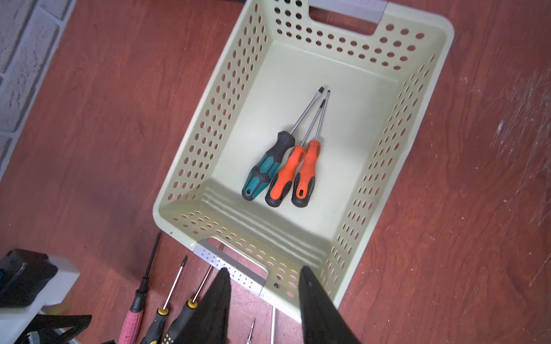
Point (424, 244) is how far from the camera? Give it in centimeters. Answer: Approx. 23.5 centimeters.
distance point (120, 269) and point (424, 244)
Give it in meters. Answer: Approx. 0.439 meters.
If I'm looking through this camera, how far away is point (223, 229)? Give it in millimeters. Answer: Approx. 264 millimeters.
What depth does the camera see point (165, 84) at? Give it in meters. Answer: Approx. 0.333 meters.
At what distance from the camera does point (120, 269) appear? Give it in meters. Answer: Approx. 0.311 meters.
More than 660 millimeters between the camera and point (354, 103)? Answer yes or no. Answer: No.
